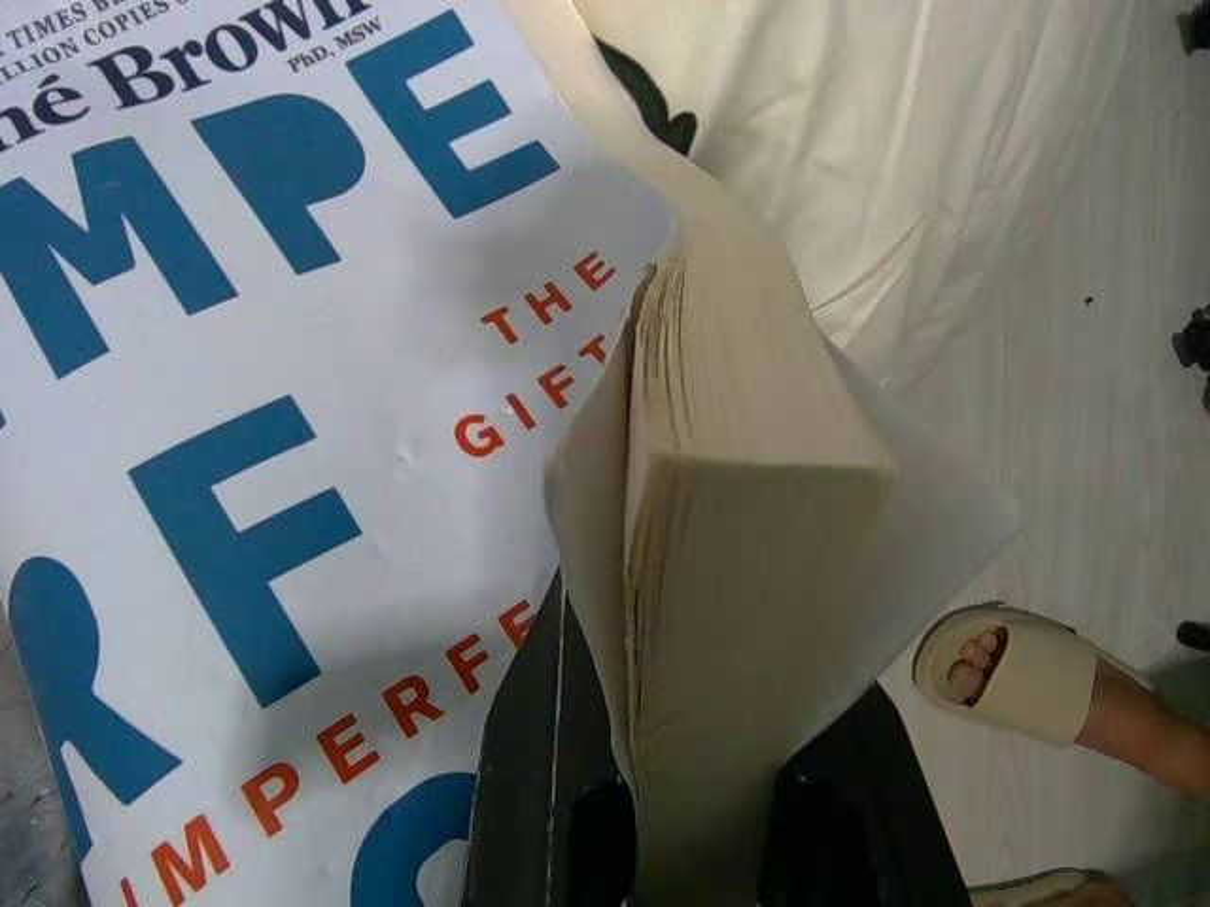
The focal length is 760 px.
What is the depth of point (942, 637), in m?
0.674
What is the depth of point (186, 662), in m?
0.102
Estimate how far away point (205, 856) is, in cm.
9.5
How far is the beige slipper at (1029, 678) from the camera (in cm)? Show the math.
Physical span ≈ 10.6 cm
Opposite edges: (1014, 728), (1048, 618)
Span in pixels = √((1048 − 1014)² + (728 − 618)²) = 115 px
Distance from the camera = focal length × physical span ÷ span in pixels = 760 × 10.6 ÷ 115 = 70.1 cm
